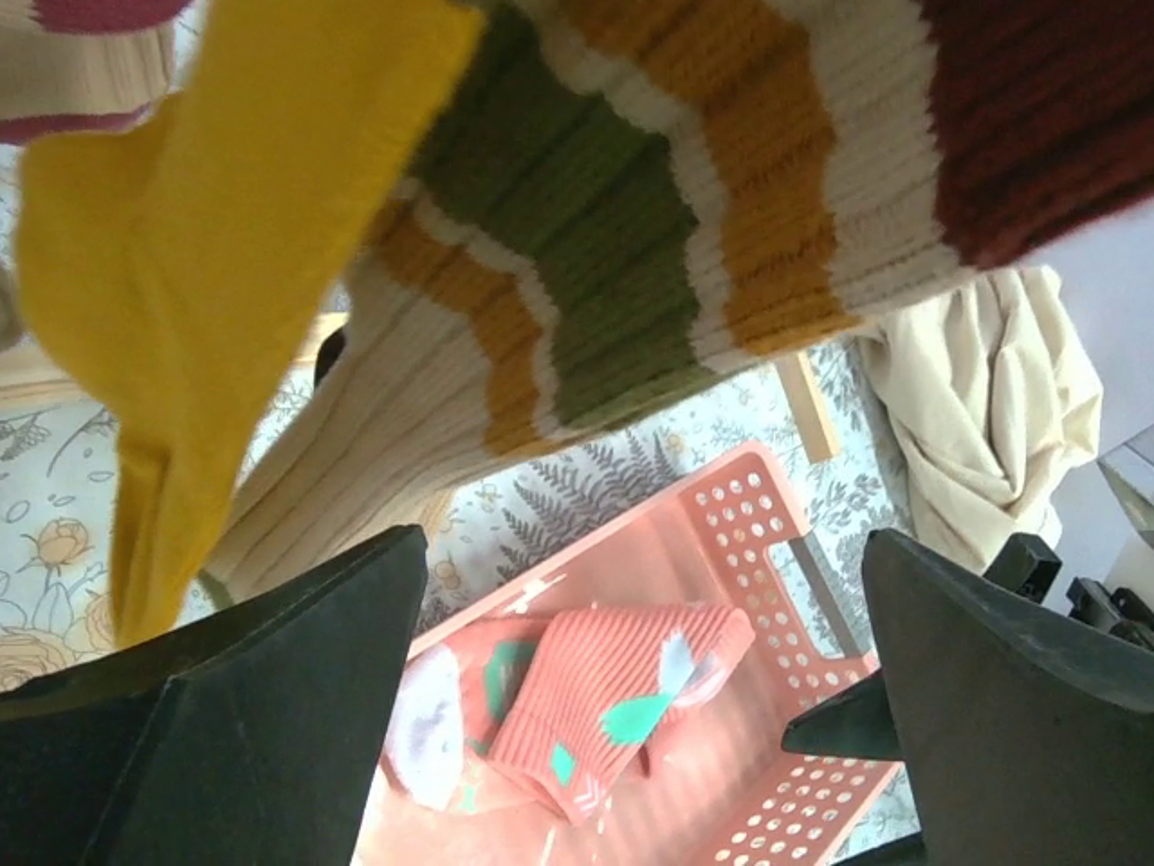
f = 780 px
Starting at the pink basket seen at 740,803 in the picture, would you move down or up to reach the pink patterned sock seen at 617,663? up
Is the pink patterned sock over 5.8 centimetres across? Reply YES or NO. YES
